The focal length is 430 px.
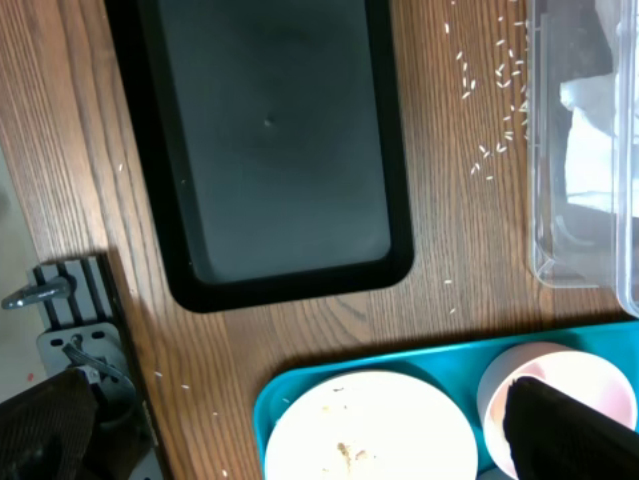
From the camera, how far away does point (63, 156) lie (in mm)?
338

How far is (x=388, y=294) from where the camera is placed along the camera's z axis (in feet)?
1.22

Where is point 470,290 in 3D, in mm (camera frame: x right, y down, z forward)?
(129, 43, 375)

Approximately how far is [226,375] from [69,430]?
0.31m

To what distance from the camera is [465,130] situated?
34.7 centimetres

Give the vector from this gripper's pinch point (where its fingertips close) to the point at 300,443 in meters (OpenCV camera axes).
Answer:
(-0.012, 0.146, 0.286)

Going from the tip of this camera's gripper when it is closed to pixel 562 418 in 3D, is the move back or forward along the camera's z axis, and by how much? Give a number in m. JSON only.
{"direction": "back", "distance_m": 0.017}

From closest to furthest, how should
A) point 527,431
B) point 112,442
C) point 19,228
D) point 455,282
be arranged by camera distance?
1. point 527,431
2. point 112,442
3. point 455,282
4. point 19,228

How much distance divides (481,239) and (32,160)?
373mm

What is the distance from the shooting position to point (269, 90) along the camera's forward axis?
33.3cm

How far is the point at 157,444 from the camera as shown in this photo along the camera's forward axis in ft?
1.27

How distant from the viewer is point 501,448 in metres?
0.35

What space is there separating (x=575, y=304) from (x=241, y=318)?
0.29 m

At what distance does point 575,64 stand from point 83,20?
36.2 centimetres

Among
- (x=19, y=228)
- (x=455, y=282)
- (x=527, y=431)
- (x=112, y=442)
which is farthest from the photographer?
(x=19, y=228)

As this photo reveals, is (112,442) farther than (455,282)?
No

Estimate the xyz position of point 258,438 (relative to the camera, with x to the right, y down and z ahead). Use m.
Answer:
(-0.055, 0.178, 0.386)

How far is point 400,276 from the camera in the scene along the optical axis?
35.9 centimetres

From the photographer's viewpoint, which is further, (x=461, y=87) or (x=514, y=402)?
(x=461, y=87)

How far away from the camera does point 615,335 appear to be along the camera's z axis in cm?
38.6

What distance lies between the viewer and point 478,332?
0.38 m

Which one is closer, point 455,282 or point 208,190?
point 208,190

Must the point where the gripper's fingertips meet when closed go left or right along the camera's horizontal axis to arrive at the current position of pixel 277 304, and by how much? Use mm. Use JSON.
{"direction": "left", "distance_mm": 31}

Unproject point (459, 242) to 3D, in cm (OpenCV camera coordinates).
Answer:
(11.7, 0.2, 36.6)

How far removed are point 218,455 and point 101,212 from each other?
0.806 feet

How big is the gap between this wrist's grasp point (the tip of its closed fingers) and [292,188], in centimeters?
26.7

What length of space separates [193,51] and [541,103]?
271mm
